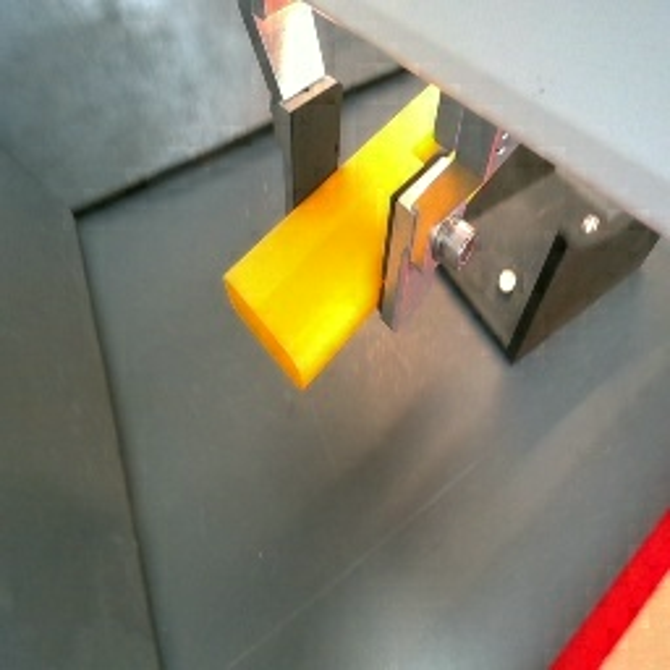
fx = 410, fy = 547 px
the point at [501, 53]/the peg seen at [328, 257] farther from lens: the peg seen at [328, 257]
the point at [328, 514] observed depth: 20.0 cm
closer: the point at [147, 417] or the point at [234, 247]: the point at [147, 417]
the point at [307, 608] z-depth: 18.1 cm
